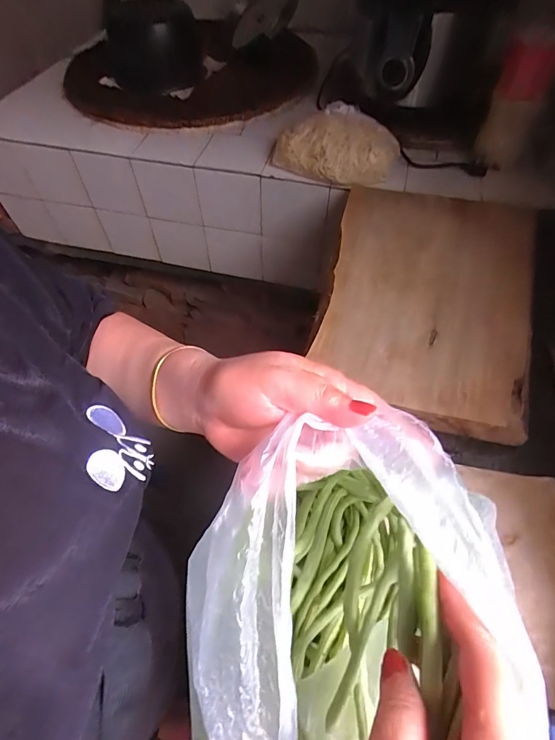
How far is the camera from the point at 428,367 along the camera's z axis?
55.7 centimetres

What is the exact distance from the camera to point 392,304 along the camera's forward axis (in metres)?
0.611

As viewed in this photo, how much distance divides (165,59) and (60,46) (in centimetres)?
61.1

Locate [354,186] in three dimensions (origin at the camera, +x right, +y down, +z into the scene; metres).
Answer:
(0.147, -0.350, 0.763)

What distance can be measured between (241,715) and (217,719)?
0.015 metres

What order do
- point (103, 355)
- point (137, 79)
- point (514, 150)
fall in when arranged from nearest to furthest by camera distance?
1. point (103, 355)
2. point (514, 150)
3. point (137, 79)

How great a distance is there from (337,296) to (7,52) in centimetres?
141.1

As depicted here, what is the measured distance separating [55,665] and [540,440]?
0.558 meters

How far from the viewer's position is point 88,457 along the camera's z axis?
23.6cm

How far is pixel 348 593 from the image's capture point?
271mm

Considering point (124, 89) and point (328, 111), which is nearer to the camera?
point (328, 111)

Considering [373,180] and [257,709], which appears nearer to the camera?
[257,709]

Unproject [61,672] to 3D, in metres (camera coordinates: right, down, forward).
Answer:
(-0.111, 0.155, 0.205)

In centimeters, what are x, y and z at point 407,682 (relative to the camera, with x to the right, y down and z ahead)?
(6.0, 14.3, 18.3)

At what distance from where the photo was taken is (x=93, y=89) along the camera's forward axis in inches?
40.66

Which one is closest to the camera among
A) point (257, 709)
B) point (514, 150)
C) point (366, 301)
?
point (257, 709)

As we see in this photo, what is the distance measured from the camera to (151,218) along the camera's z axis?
97.1cm

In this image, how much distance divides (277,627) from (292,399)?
0.364 feet

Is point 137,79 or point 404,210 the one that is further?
point 137,79

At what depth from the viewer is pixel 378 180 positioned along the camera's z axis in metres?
0.787

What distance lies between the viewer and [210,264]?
1.046 m

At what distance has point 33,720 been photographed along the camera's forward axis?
188mm

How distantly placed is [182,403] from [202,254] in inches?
32.44
